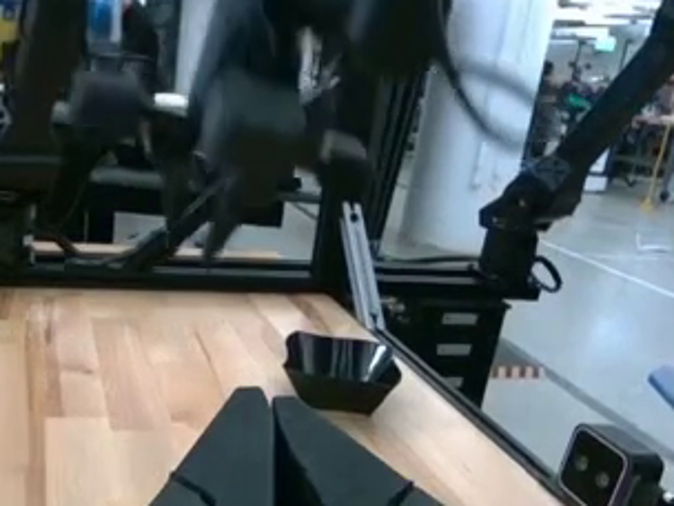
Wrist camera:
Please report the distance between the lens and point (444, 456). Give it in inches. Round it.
~20 in
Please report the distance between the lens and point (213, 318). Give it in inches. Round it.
~28 in
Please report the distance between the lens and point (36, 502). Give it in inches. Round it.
~15 in
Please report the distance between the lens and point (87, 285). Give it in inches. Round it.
~29 in
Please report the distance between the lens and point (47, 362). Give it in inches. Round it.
~21 in
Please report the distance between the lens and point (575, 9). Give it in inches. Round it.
~173 in
